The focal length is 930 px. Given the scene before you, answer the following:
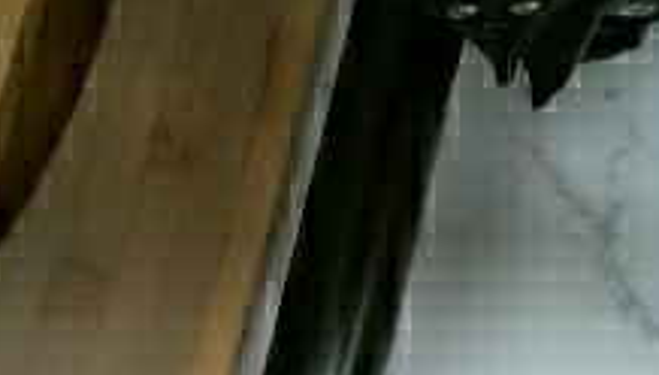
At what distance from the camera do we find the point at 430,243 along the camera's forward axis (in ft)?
0.81

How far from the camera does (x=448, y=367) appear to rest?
0.24 meters

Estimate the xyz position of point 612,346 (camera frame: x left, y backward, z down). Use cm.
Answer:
(-7.0, -23.0, 4.0)

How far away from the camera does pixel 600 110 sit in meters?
0.24

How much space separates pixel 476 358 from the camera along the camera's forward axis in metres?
0.24

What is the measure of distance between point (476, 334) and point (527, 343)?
1.3 cm

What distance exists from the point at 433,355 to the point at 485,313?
0.68 inches

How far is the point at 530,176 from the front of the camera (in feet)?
0.80

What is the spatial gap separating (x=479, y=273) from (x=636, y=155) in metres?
0.05

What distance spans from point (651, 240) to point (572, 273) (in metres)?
0.02

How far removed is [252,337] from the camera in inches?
9.47

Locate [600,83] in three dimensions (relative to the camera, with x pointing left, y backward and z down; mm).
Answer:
(-71, -245, -27)

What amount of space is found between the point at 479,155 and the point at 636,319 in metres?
0.06

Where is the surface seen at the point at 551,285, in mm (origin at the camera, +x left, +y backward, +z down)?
(-57, -237, 25)

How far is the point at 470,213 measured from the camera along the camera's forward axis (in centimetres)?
24.6

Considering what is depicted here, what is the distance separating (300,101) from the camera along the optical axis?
0.784 feet

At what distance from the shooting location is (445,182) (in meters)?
0.25
